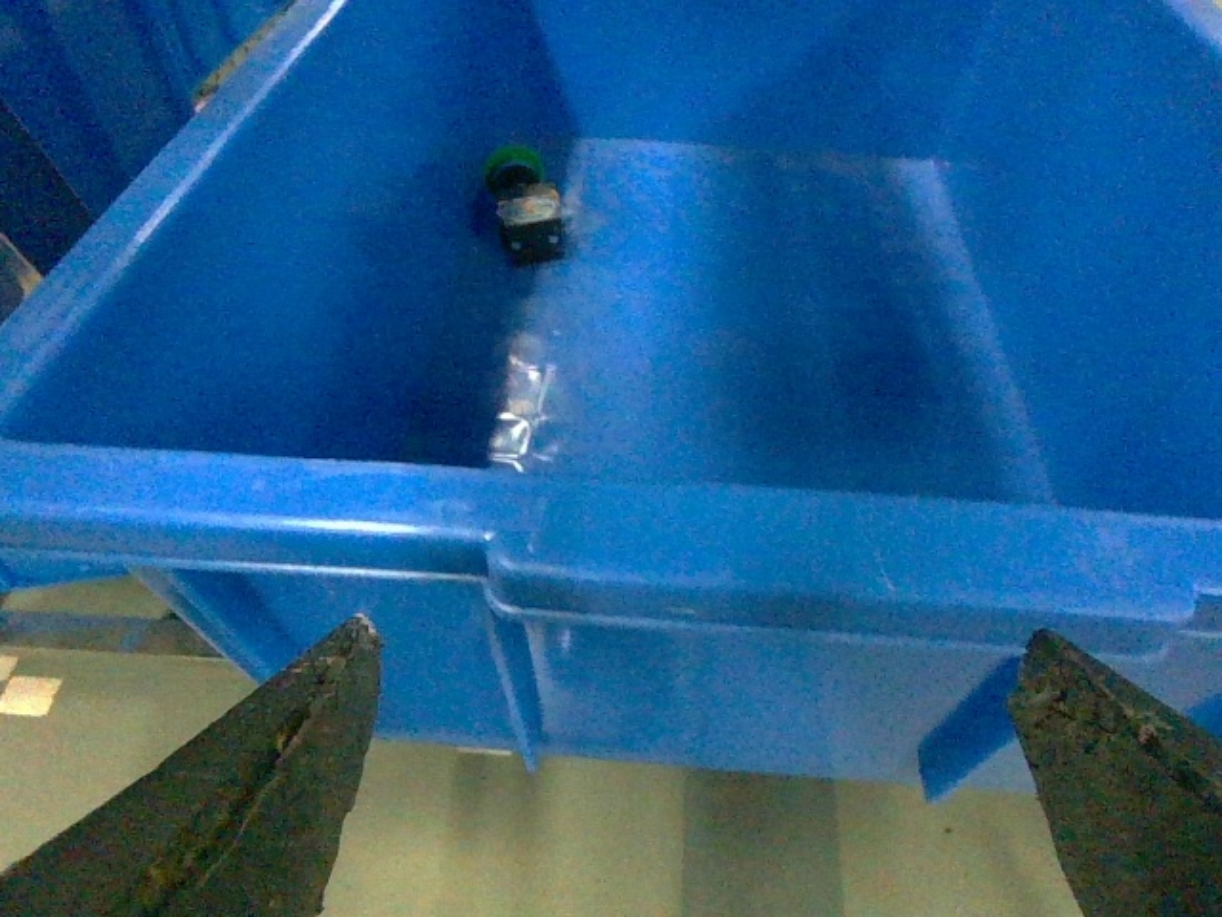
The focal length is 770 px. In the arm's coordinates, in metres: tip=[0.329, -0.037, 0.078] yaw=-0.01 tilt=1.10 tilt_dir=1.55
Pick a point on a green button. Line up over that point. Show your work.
Green button: at (520, 197)
Where the gripper would land: (642, 847)
Gap right in the image ≈ -0.076 m
Gap up in the image ≈ 0.358 m
Image right, in the arm's axes = (cos(yaw), sin(yaw)) = (cos(-0.01), sin(-0.01)) = (1.000, -0.010)
Image up, in the arm's axes = (-sin(yaw), cos(yaw)) = (0.010, 1.000)
Move = gap right * image right + gap up * image up = -0.076 * (1.000, -0.010) + 0.358 * (0.010, 1.000) = (-0.072, 0.359) m
Goal = tip + move = (0.329, -0.037) + (-0.072, 0.359) = (0.257, 0.322) m
Length of the move = sqrt((-0.072)^2 + 0.359^2) = 0.366 m
Lined up before the move (within 0.02 m)? 0.366 >= 0.02, so no
